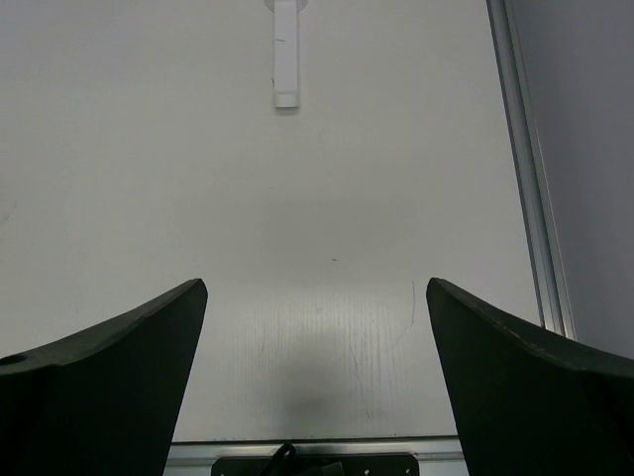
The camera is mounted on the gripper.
The distance between the lens and point (22, 135) is 46.7 centimetres.
The rail at (530, 198) and point (551, 164) are 5.6 centimetres apart.
Between point (296, 266) and point (504, 137), the distance is 30.1 centimetres.
In camera coordinates, the rail at (530, 198) has a depth of 45.9 centimetres.
Point (551, 164) has a depth from the camera of 47.1 centimetres.
Measured from the camera, point (296, 266) is 42.7 centimetres away.
